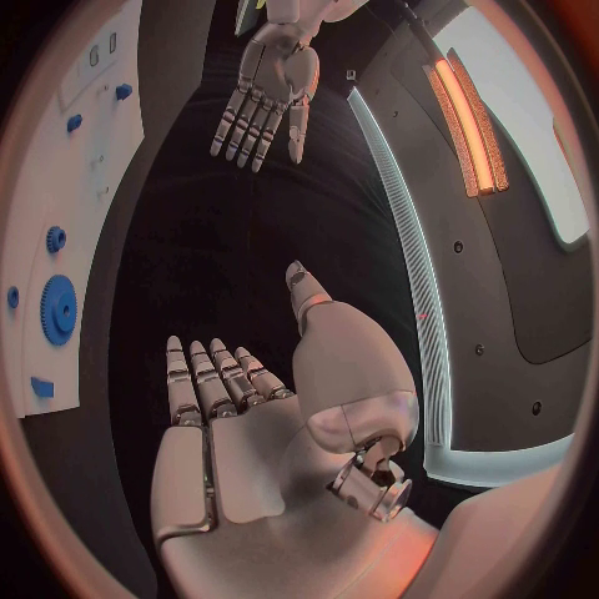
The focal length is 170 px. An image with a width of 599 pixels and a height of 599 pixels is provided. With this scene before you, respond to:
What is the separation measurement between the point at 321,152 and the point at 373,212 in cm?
55.4

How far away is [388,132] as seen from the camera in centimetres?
144.1

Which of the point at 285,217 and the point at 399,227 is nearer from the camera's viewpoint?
the point at 285,217

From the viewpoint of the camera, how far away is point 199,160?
655 mm

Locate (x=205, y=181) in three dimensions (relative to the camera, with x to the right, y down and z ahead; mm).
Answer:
(-424, -448, 646)

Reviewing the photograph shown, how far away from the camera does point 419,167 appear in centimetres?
113.9

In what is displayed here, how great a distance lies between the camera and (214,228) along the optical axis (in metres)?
0.619

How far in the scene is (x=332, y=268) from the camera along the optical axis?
0.828 m

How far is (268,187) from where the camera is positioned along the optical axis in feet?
2.601

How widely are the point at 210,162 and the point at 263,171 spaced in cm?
29.0

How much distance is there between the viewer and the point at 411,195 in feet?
4.110

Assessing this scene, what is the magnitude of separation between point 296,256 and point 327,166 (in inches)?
29.46

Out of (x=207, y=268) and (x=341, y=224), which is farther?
(x=341, y=224)

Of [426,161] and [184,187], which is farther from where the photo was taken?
[426,161]

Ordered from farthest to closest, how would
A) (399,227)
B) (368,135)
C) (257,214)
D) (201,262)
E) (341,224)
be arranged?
1. (368,135)
2. (399,227)
3. (341,224)
4. (257,214)
5. (201,262)

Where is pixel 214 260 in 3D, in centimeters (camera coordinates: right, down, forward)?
(-31.3, -12.4, 59.4)

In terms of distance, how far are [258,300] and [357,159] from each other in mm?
1509

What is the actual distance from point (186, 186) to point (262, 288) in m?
0.530

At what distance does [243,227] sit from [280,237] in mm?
167

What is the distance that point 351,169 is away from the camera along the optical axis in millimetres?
1220

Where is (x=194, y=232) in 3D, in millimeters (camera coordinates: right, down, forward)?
(-406, -218, 580)

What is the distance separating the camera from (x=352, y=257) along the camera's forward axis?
2.992ft

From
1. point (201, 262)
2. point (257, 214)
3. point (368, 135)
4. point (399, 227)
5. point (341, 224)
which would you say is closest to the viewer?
point (201, 262)
